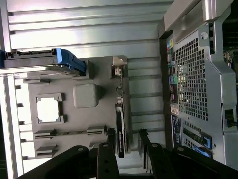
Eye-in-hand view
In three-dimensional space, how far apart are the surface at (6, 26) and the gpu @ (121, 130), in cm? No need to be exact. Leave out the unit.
34
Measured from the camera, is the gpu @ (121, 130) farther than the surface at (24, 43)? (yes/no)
no
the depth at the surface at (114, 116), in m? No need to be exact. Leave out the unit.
0.32
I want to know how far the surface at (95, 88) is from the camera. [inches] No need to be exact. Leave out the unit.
7
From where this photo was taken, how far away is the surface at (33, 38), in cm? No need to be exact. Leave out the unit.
32
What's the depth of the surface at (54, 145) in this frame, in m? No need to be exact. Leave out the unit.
0.32
